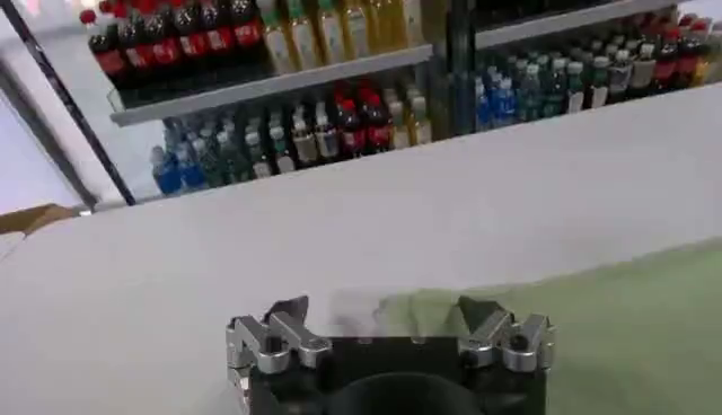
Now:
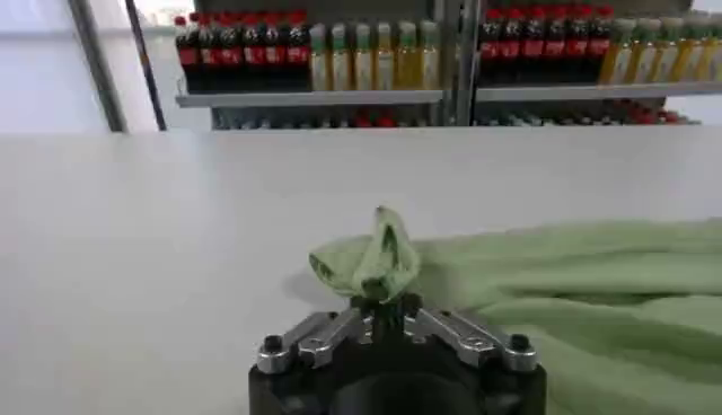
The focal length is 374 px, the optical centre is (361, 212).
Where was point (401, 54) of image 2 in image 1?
[374, 9]
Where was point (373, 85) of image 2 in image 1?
[348, 53]
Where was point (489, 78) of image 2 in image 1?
[486, 14]
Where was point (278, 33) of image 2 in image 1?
[216, 10]
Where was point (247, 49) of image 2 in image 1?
[183, 38]
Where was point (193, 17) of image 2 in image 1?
[104, 8]
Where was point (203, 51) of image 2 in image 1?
[129, 52]
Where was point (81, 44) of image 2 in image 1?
out of view
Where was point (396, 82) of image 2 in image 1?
[374, 44]
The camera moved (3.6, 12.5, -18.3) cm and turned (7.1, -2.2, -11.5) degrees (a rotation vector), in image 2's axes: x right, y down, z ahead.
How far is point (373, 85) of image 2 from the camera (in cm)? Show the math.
Same point in image 1: (348, 53)
Lens distortion: small
Corrected for the turn = (348, 53) rotated by (-7.1, 2.2, 11.5) degrees = (389, 107)
Parallax in y = 107 - 85 = 22 px
Pixels from centre = 107 - 212 = -105 px
Depth = (focal length * move down - pixels from centre * move ahead) / parallax = (374 * 12.5 - (-105) * (-18.3)) / 22 = (4675 - 1921.5) / 22 = 2753.5 / 22 = 125.2 cm
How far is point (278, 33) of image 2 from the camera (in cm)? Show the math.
Same point in image 1: (216, 10)
Lens distortion: small
Corrected for the turn = (216, 10) rotated by (-7.1, 2.2, 11.5) degrees = (276, 47)
Parallax in y = 47 - 33 = 14 px
Pixels from centre = 47 - 212 = -165 px
Depth = (focal length * move down - pixels from centre * move ahead) / parallax = (374 * 12.5 - (-165) * (-18.3)) / 14 = (4675 - 3019.5) / 14 = 1655.5 / 14 = 118.2 cm
